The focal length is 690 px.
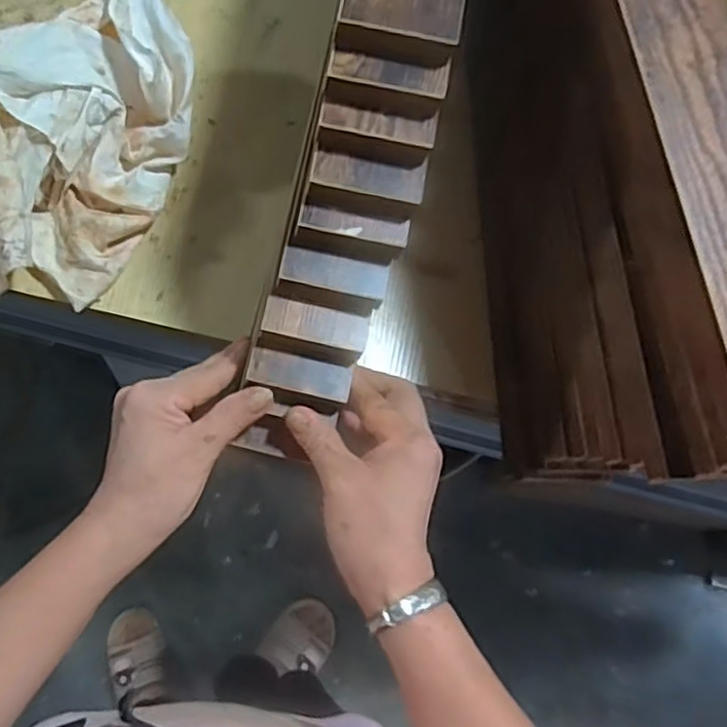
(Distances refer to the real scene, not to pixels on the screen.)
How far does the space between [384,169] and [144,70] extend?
9.00 inches

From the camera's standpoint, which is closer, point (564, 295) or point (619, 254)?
point (619, 254)

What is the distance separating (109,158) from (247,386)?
0.23 metres

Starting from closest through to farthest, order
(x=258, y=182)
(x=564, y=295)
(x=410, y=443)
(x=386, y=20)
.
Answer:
(x=386, y=20), (x=410, y=443), (x=564, y=295), (x=258, y=182)

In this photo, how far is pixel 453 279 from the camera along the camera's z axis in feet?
1.86

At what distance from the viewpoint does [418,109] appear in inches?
14.53

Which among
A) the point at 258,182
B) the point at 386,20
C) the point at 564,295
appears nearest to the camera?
the point at 386,20

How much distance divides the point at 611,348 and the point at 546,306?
0.240 feet

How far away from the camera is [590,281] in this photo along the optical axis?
1.453ft

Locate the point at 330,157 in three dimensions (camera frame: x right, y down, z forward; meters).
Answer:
(-0.021, -0.110, 0.373)

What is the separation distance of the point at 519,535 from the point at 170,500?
3.812 feet

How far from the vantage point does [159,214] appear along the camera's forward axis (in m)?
0.52

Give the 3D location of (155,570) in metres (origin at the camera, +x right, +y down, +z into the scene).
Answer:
(-0.392, 0.385, 1.240)

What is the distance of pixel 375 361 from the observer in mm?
530

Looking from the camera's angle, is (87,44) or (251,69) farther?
(251,69)

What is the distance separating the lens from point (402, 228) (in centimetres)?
38.6

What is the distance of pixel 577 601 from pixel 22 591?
49.84 inches

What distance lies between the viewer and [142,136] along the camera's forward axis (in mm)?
512

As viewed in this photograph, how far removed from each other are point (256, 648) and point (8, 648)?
1.02m

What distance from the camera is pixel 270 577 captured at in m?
1.31

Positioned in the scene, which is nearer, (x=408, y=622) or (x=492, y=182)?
(x=408, y=622)

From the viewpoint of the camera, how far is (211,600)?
50.01 inches

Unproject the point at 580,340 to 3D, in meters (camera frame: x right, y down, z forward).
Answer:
(0.125, -0.014, 0.453)
